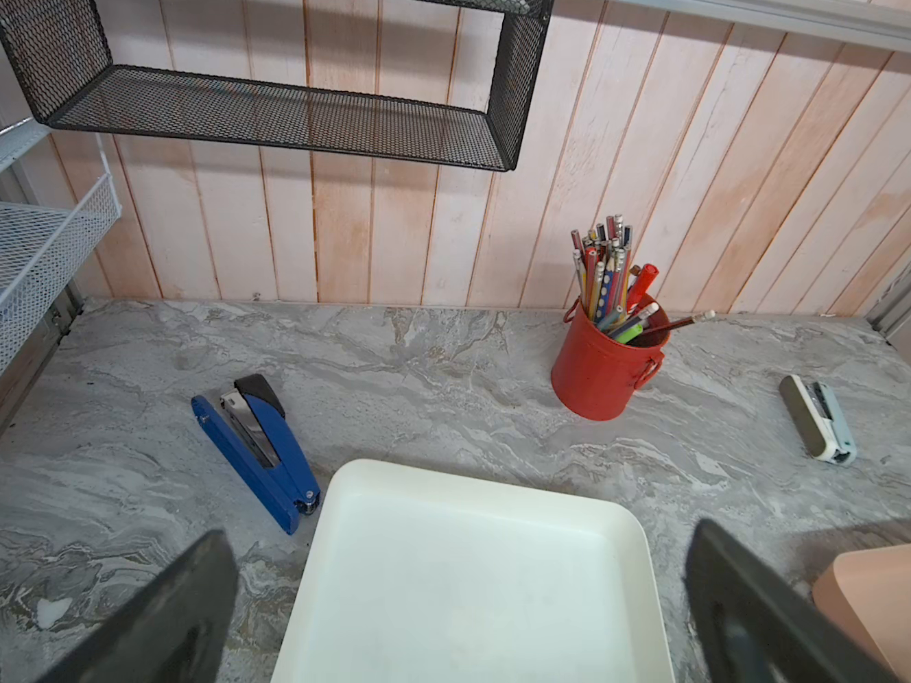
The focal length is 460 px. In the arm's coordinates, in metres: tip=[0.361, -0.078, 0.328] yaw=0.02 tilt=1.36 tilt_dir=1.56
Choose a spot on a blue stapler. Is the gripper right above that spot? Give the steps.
Blue stapler: at (256, 447)
Going straight down, the gripper lands: below the image
Offset right in the image ~ -0.141 m
Offset up in the image ~ 0.189 m
Image right, in the arm's axes = (cos(yaw), sin(yaw)) = (cos(0.02), sin(0.02)) = (1.000, 0.020)
Image up, in the arm's axes = (-sin(yaw), cos(yaw)) = (-0.020, 1.000)
Move = offset right * image right + offset up * image up = -0.141 * (1.000, 0.020) + 0.189 * (-0.020, 1.000) = (-0.145, 0.186) m
New position = tip + move = (0.361, -0.078) + (-0.145, 0.186) = (0.216, 0.108) m
Distance to move = sqrt((-0.145)**2 + 0.186**2) = 0.236 m
Lined up (within 0.02 m)? 0.236 >= 0.02, so no
